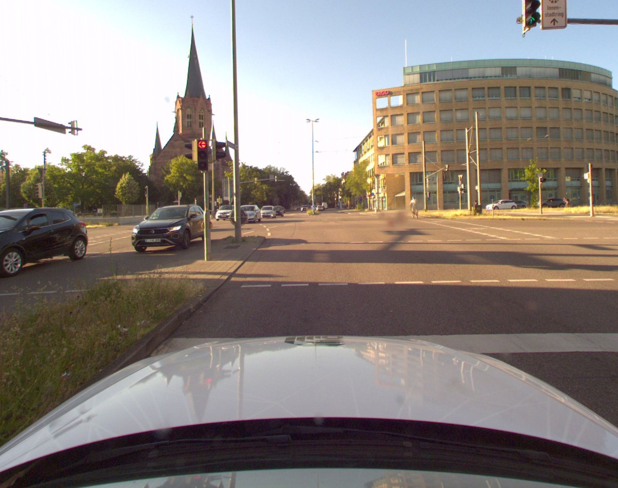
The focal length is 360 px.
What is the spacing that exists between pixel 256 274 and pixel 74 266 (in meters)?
5.64

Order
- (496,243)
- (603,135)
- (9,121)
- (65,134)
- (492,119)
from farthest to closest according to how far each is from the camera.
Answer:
(603,135) > (492,119) > (65,134) > (9,121) > (496,243)

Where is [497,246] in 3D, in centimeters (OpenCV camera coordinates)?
(578, 6, 1100)

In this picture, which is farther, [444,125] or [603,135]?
[603,135]

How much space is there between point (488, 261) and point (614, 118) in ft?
273

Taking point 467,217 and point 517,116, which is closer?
point 467,217

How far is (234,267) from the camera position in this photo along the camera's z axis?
8578mm

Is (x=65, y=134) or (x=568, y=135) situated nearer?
(x=65, y=134)

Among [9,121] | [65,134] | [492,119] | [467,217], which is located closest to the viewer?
[9,121]

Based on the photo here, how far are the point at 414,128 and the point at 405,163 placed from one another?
617 centimetres

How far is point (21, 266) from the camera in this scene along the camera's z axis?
9.07 metres

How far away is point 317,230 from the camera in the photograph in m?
18.5

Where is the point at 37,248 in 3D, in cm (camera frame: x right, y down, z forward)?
(-717, 8, 956)

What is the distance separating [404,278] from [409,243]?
17.7 ft

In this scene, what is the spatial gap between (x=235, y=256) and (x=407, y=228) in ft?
34.2

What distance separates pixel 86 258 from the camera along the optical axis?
1175cm

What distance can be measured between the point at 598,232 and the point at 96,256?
19.1 meters

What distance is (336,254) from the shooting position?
33.2 feet

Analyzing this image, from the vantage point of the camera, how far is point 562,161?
61091 millimetres

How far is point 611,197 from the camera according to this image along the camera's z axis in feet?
225

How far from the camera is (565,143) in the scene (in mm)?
60894

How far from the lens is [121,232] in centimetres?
2319

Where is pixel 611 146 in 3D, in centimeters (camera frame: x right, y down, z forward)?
(5691, -1810, 6557)
